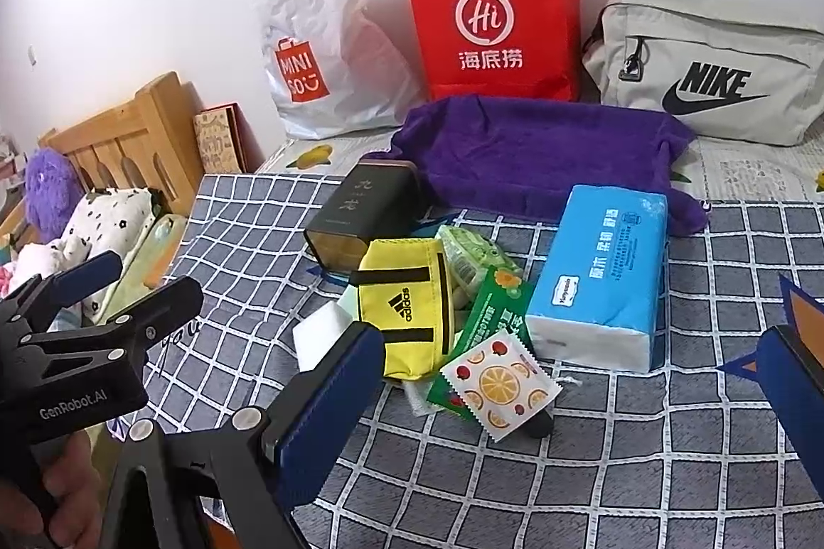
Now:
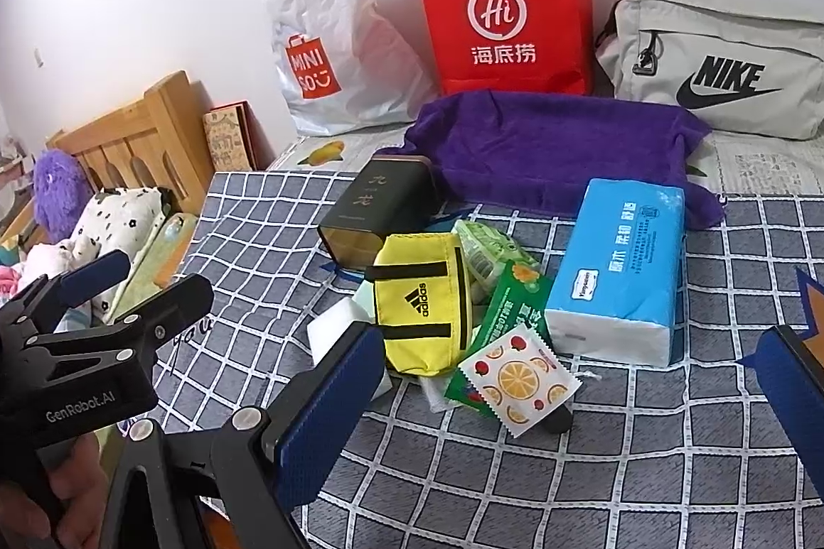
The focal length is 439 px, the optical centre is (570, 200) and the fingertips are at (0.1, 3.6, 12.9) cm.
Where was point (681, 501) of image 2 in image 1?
[660, 506]
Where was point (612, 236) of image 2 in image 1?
[594, 243]
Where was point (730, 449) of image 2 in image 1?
[710, 455]
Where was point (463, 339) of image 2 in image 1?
[445, 343]
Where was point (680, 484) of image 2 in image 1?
[659, 490]
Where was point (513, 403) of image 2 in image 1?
[494, 407]
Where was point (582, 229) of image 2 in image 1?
[564, 234]
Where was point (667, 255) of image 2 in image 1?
[649, 261]
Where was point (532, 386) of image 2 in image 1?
[513, 391]
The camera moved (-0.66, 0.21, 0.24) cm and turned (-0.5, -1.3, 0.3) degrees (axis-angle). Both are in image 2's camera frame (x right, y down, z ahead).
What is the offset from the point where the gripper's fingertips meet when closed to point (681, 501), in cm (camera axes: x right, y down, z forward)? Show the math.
Match in image 1: (660, 506)
Lens distortion: too large to triangulate
Depth ≈ 21.4 cm
Right of the camera ≈ 6.7 cm
Down from the camera ≈ 18.2 cm
Offset = (right, down, depth) - fingertips = (6.7, 18.2, 21.4) - (0.1, 3.6, 12.9) = (6.6, 14.6, 8.5) cm
Would the fingertips close on that exact spot? no
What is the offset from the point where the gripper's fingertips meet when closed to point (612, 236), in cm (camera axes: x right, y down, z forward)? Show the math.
Match in image 1: (594, 243)
Lens distortion: small
Without the rotation = (594, 243) rotated by (0.5, 1.3, -0.3) degrees = (604, 239)
Disparity in x = 604 - 612 = -8 px, too small to triangulate
Depth ≈ 34.0 cm
Right of the camera = (x - centre x) × depth / focal length = (612 - 570) × 34.0 / 439 = 3.3 cm
Down from the camera = (y - centre y) × depth / focal length = (236 - 200) × 34.0 / 439 = 2.8 cm
Offset = (right, down, depth) - fingertips = (3.3, 2.8, 34.0) - (0.1, 3.6, 12.9) = (3.2, -0.8, 21.1) cm
Would the fingertips close on that exact spot? no
